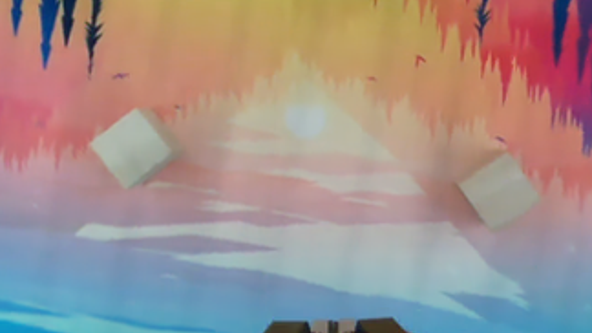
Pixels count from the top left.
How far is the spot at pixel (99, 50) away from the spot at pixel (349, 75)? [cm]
13.6 cm
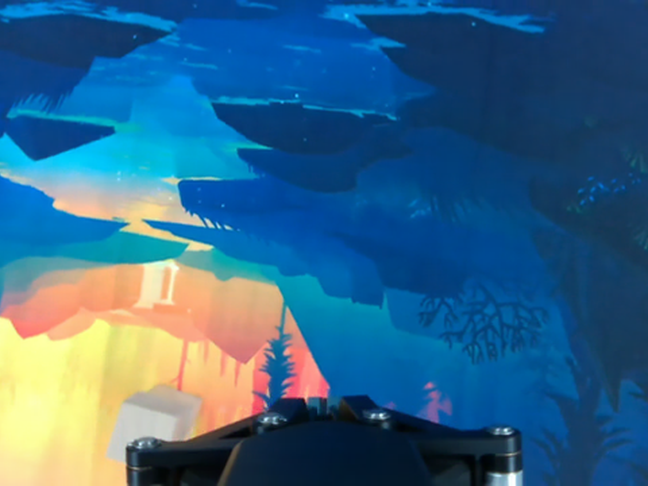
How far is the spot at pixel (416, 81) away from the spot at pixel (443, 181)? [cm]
6.6 cm
